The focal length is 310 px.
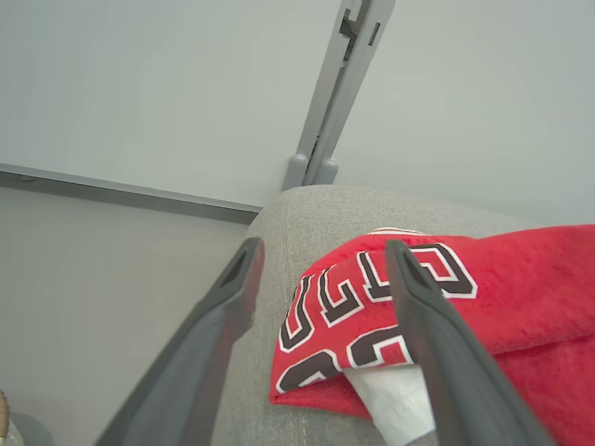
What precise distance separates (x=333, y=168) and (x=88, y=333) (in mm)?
534

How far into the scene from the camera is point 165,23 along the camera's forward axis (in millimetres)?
467

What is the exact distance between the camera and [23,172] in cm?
62.0

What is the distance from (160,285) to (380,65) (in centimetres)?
57.5

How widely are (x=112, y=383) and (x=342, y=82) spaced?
616mm

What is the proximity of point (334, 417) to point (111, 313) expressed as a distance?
48.5 cm

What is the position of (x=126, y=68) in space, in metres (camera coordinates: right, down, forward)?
(-0.281, -0.255, 0.507)

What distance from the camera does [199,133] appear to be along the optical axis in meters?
0.593

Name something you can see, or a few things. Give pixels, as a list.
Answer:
- clothing (567, 291)

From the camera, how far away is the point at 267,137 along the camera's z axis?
0.609 meters

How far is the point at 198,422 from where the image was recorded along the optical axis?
0.203 ft

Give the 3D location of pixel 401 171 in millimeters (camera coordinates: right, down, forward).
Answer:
(238, -118, 688)

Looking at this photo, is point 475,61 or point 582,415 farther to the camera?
point 475,61

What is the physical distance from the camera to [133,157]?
2.021ft

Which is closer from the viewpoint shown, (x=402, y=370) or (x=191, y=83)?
(x=402, y=370)

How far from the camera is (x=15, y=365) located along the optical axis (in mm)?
441

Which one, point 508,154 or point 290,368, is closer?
point 290,368

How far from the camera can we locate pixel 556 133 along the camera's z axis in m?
0.636
